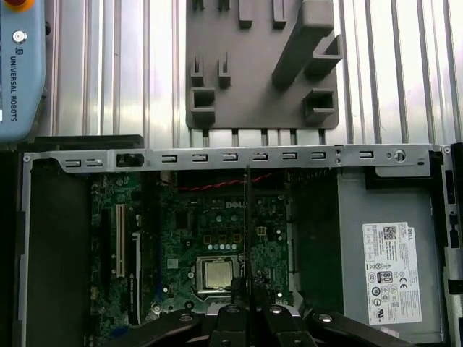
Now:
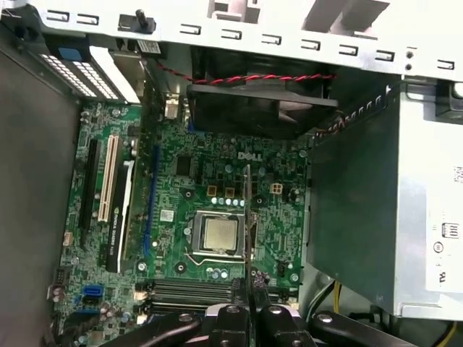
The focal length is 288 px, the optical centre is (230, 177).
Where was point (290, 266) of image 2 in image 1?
[279, 294]
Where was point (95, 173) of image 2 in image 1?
[109, 237]
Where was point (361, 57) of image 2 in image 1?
[300, 159]
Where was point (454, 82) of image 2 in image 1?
[375, 167]
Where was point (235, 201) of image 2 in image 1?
[228, 245]
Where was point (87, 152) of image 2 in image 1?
[100, 218]
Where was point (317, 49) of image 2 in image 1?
[266, 159]
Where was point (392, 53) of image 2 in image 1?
[324, 153]
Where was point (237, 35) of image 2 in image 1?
[204, 157]
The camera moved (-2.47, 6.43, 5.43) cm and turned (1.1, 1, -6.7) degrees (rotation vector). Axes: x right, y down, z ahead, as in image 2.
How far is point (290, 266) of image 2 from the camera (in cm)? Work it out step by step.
In image 1: (279, 294)
Lens distortion: small
With the camera's turn undone = (279, 294) rotated by (-1.1, -1, 6.7) degrees = (260, 305)
Parallax in y = 305 - 266 = 39 px
Pixels from centre = 305 - 177 = 128 px
Depth = (focal length * move down - pixels from centre * move ahead) / parallax = (288 * 6.43 - 128 * 5.43) / 39 = (1851.84 - 695.04) / 39 = 1156.8 / 39 = 29.7 cm
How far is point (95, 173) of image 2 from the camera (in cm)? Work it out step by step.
In image 1: (109, 237)
Lens distortion: small
With the camera's turn undone = (109, 237) rotated by (-1.1, -1, 6.7) degrees = (96, 228)
Parallax in y = 228 - 173 = 55 px
Pixels from centre = 228 - 177 = 51 px
Depth = (focal length * move down - pixels from centre * move ahead) / parallax = (288 * 6.43 - 51 * 5.43) / 55 = (1851.84 - 276.93) / 55 = 1574.91 / 55 = 28.6 cm
